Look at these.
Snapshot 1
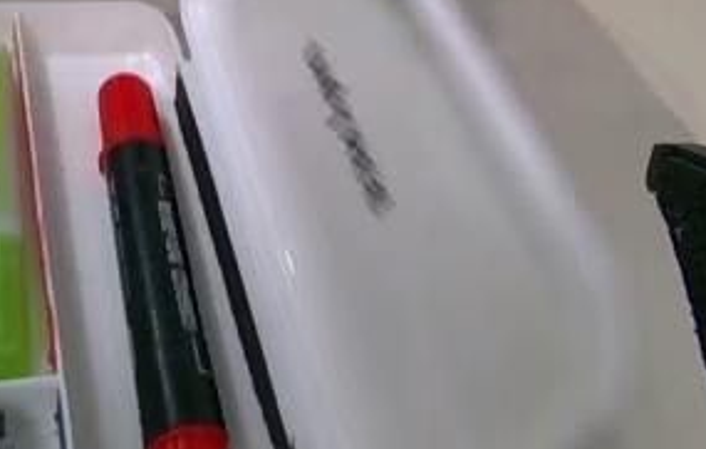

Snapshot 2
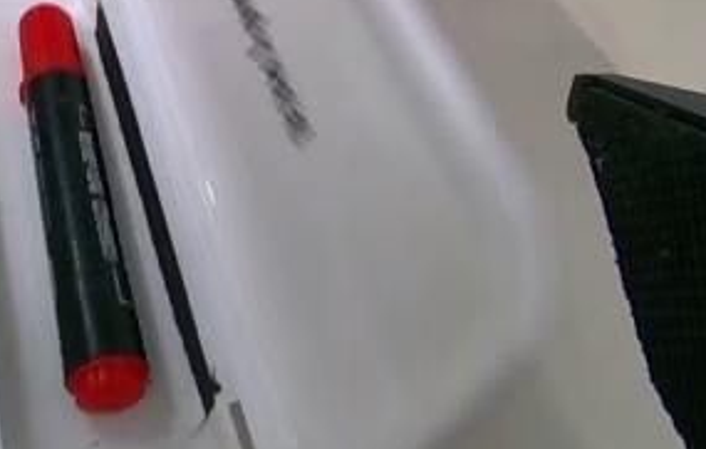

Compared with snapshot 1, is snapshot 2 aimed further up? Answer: no
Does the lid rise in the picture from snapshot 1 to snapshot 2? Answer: yes
